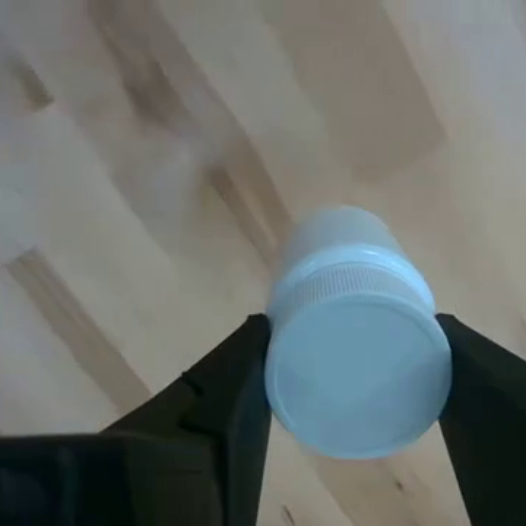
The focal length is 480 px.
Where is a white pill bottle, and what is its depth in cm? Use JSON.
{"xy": [354, 336], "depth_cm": 8.9}
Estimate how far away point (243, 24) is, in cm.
18.7
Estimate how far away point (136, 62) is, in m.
0.189
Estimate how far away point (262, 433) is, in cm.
9.1
